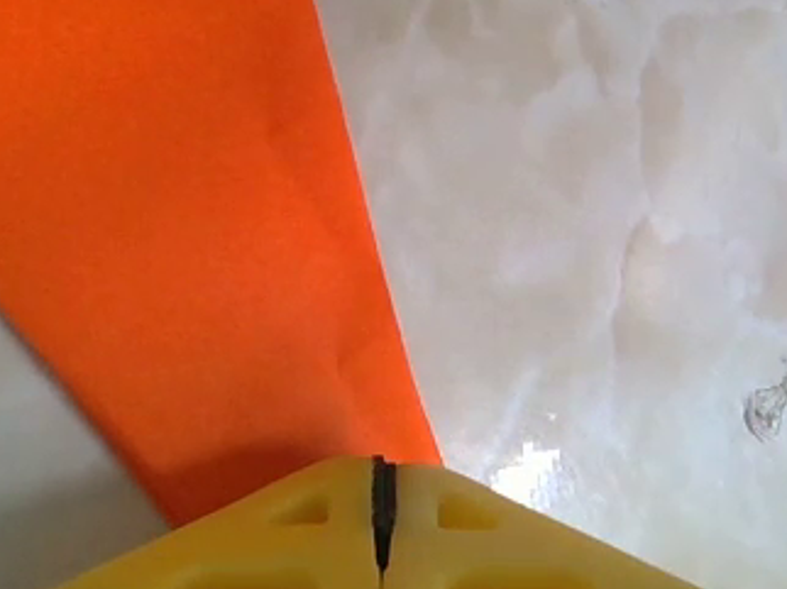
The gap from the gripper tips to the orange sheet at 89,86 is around 5.2cm.
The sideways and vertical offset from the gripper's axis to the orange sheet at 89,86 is 3.0cm to the left and 3.7cm up.
